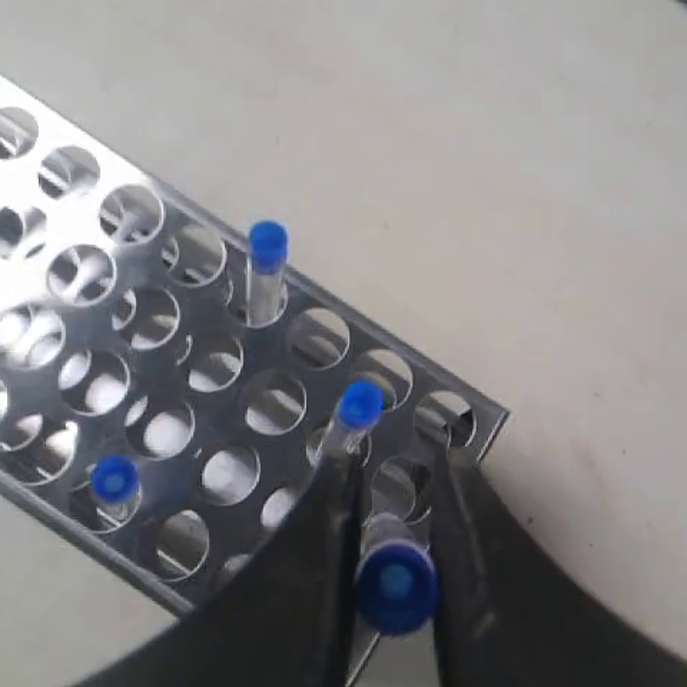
> I'm curious how wide the blue-capped tube at (268, 242) is. Measure in cm. Format: JSON
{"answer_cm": 1.2}
> What's the range from the camera to the blue-capped tube at (268, 242)? Measure in cm. Format: JSON
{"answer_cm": 21.4}
